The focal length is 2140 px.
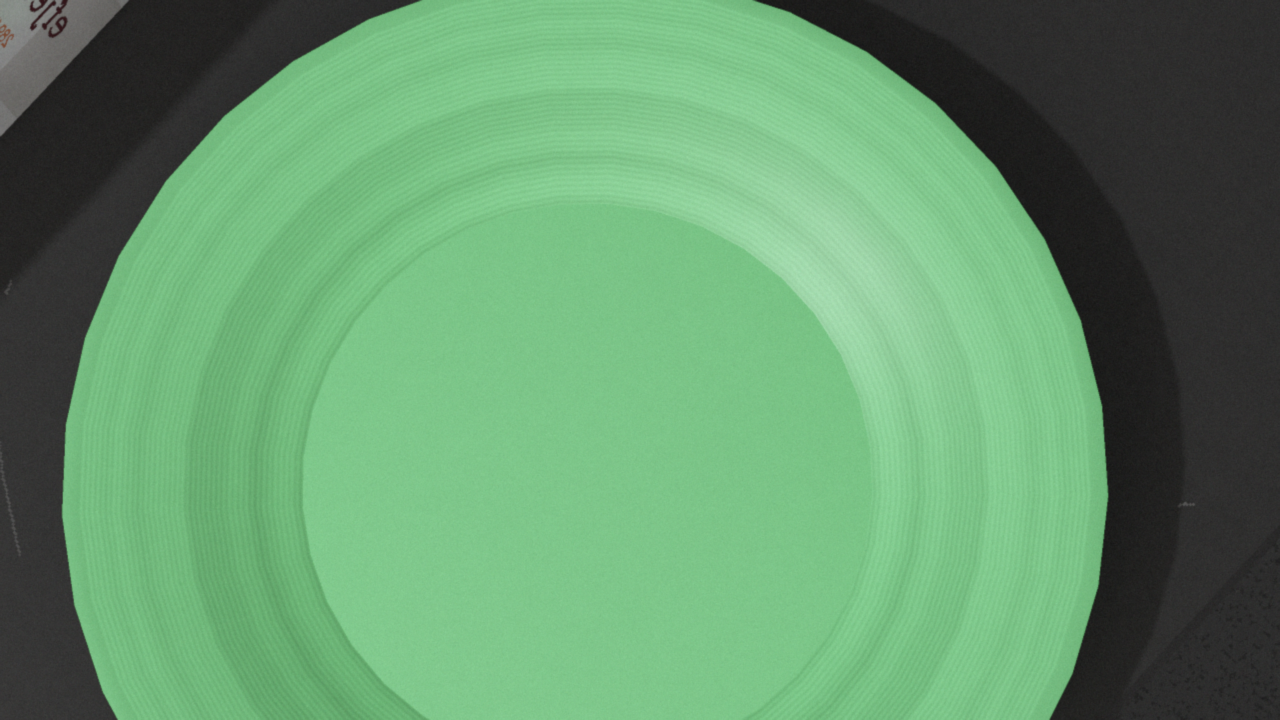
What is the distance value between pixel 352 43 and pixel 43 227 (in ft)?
0.242

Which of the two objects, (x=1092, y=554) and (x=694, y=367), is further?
(x=694, y=367)

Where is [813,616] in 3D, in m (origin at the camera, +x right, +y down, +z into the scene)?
(0.033, 0.049, 0.407)

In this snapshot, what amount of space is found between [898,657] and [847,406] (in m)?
0.050

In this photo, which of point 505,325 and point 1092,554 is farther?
point 505,325

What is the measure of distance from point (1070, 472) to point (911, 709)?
0.053 m

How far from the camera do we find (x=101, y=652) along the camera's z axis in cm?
38.8

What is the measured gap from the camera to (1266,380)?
0.422 meters

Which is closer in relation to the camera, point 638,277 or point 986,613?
point 986,613

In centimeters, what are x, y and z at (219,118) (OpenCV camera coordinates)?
(-8.5, -4.9, 43.3)

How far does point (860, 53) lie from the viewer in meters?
0.414

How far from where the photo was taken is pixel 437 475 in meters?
0.413

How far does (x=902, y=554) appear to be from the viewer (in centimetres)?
40.7

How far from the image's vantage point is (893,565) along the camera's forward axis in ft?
1.334

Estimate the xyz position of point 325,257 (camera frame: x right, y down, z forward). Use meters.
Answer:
(-0.061, -0.020, 0.418)

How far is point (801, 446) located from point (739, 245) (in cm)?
4.2

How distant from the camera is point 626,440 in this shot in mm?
415

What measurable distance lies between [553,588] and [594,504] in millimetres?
18

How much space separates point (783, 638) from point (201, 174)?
0.465 feet

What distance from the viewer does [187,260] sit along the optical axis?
40.8 cm

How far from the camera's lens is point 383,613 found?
407mm
